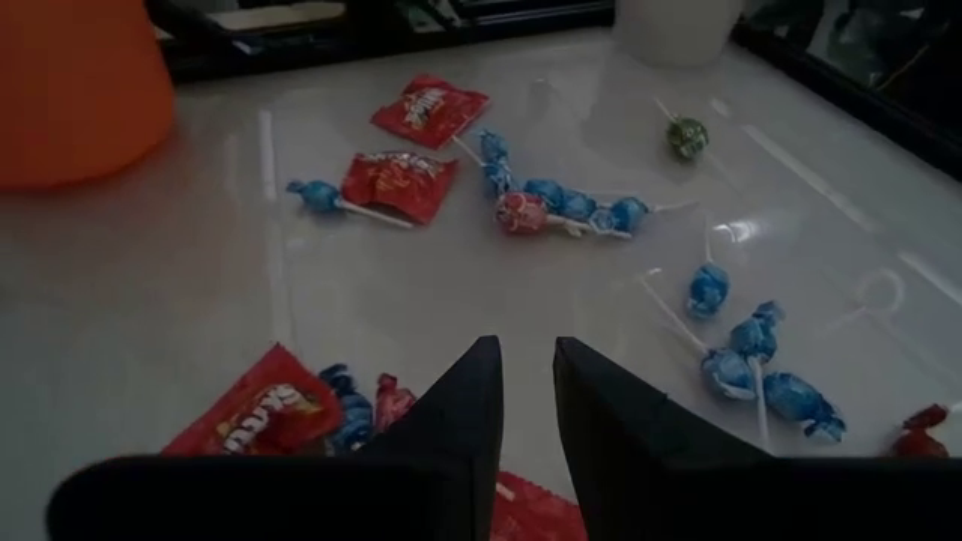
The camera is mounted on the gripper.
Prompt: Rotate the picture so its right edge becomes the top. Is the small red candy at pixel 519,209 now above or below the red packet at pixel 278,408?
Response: above

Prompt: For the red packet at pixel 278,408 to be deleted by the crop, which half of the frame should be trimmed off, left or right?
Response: left

